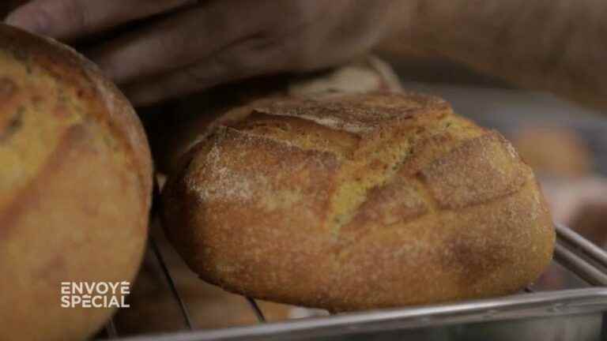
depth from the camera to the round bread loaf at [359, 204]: 51.8cm.
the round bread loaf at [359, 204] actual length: 16.5cm.
